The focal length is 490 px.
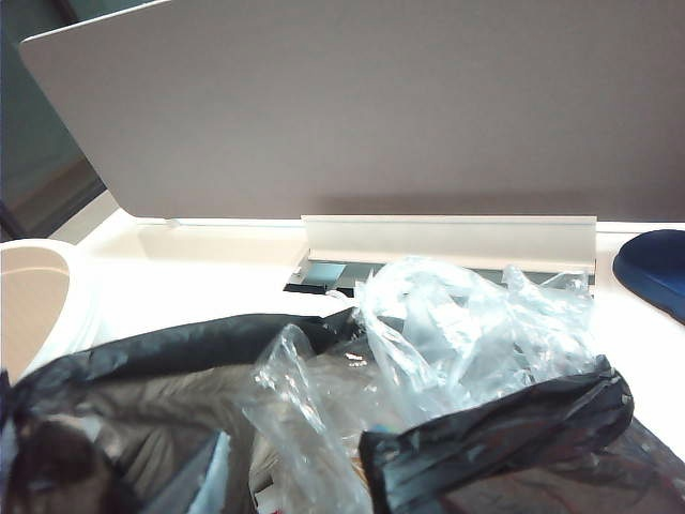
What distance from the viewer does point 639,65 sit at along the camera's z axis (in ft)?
1.406

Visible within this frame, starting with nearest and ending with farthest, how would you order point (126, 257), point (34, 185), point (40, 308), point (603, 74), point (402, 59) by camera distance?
point (40, 308), point (603, 74), point (402, 59), point (126, 257), point (34, 185)

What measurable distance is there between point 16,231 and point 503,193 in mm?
3008

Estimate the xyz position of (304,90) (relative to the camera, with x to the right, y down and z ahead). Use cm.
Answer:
(-5.2, -19.5, 57.5)

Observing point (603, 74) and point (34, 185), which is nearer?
point (603, 74)

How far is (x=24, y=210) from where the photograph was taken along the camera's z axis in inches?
111.21

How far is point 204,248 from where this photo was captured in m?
0.800

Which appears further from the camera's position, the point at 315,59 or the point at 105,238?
the point at 105,238

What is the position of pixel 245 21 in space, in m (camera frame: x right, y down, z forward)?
(-0.114, -0.259, 0.543)

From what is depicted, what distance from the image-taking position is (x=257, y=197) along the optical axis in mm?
736

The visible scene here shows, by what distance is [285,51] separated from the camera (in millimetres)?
550

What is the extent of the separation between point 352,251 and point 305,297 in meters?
0.097

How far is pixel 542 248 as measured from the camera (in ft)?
1.827

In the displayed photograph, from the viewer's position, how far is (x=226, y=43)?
571 millimetres

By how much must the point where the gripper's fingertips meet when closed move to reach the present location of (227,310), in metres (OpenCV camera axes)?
(-0.155, 0.036, 0.562)

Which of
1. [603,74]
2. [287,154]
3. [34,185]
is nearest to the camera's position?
[603,74]

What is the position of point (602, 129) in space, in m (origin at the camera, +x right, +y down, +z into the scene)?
(0.248, -0.124, 0.479)

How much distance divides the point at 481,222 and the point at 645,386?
9.42 inches

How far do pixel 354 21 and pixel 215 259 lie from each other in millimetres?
421

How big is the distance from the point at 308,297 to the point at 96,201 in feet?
9.551

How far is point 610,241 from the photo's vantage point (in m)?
0.552

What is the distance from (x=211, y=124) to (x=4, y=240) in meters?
2.711

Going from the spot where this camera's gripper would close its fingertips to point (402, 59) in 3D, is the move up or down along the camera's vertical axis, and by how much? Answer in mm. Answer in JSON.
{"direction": "up", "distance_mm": 240}

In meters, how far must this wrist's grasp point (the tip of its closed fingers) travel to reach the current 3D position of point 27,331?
0.368

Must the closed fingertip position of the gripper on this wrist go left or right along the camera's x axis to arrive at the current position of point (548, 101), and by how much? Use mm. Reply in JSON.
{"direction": "right", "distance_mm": 205}

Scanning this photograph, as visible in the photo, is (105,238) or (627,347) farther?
(105,238)

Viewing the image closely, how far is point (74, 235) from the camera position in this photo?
9.105ft
